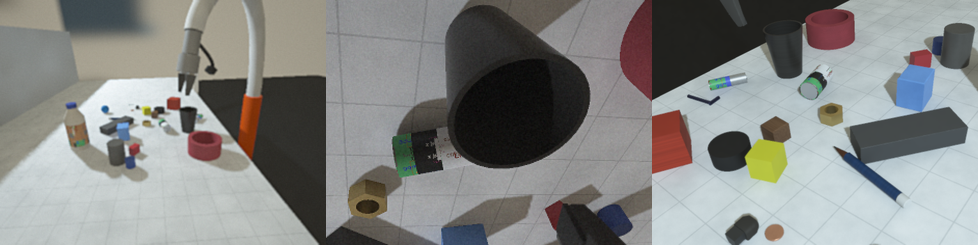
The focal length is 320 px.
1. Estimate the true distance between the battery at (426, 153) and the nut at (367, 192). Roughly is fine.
0.08 m.
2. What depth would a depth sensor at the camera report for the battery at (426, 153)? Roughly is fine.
0.23 m.
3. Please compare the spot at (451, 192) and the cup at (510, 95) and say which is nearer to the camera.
The cup at (510, 95).
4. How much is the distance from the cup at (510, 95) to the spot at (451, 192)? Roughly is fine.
0.14 m.
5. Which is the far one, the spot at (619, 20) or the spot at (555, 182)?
The spot at (555, 182).
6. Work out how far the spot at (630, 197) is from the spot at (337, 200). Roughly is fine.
0.32 m.
